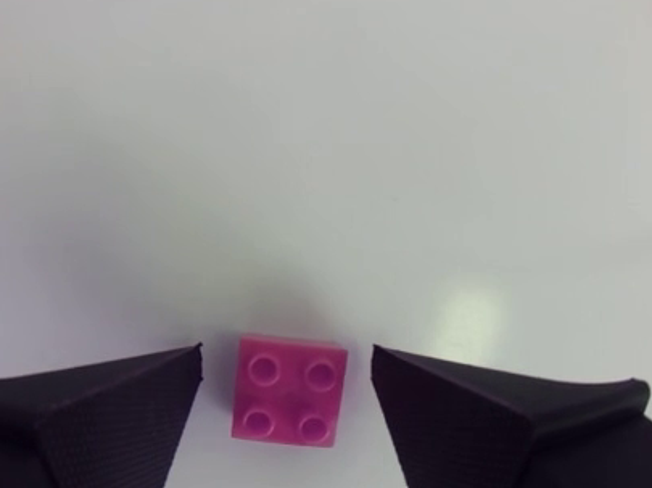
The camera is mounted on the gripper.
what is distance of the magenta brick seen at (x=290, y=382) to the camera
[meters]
Looks like 0.10 m.
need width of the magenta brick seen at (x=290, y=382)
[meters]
That'd be about 0.03 m.
